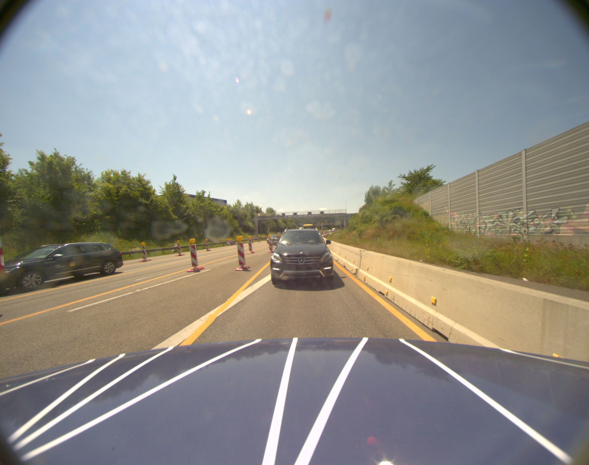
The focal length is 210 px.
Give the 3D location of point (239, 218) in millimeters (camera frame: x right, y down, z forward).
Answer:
(-16525, -4685, 61173)

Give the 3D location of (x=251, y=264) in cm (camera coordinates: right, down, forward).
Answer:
(-252, 170, 1179)

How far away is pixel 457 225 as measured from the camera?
59.5 feet

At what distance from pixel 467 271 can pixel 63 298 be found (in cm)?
1388

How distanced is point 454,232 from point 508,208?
4769 millimetres

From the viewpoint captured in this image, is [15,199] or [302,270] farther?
[15,199]

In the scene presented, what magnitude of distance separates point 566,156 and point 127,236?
37.7 meters

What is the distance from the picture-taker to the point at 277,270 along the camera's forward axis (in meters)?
5.83

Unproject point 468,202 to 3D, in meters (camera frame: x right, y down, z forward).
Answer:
(14.44, -2.69, 17.26)

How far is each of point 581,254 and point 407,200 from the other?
20.7 metres

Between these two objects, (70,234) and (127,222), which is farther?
(127,222)

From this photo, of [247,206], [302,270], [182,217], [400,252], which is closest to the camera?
[302,270]

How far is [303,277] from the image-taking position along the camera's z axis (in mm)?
6100

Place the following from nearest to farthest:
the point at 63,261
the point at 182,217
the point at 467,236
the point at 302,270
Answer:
the point at 302,270
the point at 63,261
the point at 467,236
the point at 182,217

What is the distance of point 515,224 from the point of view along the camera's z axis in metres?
12.8

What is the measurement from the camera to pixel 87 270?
918cm

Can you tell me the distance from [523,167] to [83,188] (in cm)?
4125

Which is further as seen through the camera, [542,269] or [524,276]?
[524,276]

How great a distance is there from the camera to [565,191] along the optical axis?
9906mm

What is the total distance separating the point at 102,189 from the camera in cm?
2783

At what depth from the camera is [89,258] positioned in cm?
931

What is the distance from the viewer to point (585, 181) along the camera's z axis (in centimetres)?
911

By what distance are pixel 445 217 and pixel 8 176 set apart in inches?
1640
